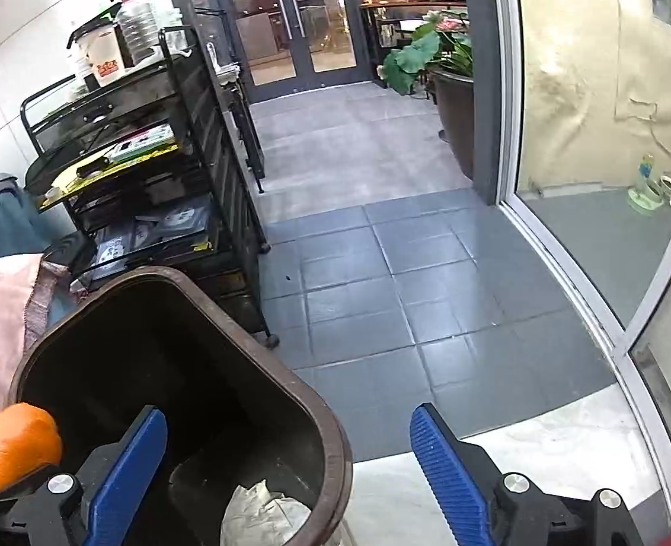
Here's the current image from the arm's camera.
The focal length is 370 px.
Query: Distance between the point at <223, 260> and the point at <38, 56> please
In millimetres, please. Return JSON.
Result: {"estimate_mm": 999}
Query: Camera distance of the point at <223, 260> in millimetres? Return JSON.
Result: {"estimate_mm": 827}
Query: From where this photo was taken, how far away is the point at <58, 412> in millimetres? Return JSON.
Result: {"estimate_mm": 266}
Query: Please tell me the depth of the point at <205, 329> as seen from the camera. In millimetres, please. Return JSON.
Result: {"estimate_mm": 299}
